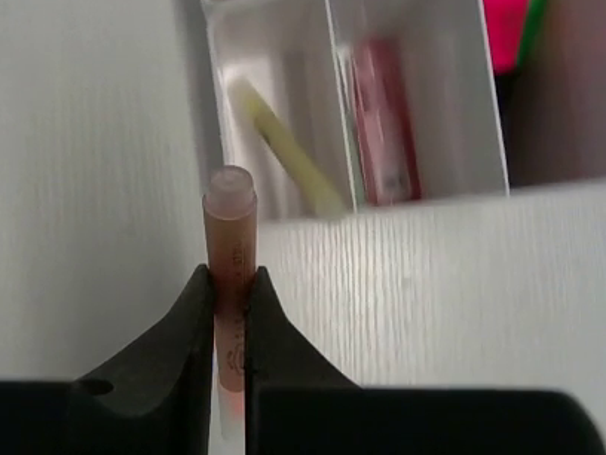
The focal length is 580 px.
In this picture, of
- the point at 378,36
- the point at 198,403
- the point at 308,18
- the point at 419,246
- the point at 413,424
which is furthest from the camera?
the point at 419,246

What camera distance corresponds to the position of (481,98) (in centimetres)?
21.7

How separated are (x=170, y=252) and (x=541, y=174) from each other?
186mm

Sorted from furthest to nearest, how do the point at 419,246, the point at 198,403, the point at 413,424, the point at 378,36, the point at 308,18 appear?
the point at 419,246, the point at 378,36, the point at 308,18, the point at 198,403, the point at 413,424

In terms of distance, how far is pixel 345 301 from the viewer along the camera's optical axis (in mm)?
319

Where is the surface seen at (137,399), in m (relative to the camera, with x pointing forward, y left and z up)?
(0.070, 0.020, -0.021)

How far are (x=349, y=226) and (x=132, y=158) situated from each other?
4.85 inches

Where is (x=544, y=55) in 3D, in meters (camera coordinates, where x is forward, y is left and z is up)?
(0.250, -0.101, 0.072)

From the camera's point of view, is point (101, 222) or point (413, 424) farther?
point (101, 222)

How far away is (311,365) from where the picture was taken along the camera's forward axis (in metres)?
0.088

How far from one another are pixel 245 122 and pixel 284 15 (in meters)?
0.072

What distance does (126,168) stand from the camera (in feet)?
1.011

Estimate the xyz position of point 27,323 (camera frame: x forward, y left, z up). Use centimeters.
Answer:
(30.2, 14.8, -5.2)

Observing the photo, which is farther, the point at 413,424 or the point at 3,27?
the point at 3,27

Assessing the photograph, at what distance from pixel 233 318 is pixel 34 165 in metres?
0.214

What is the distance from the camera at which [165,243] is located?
310 millimetres

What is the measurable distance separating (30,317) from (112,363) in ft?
0.817

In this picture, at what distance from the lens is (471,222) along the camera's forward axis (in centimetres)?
32.6

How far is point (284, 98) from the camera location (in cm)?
31.4

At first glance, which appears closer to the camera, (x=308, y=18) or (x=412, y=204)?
(x=308, y=18)

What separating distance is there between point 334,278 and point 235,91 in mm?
114

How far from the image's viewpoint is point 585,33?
8.80 inches

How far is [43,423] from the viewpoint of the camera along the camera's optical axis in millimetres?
34
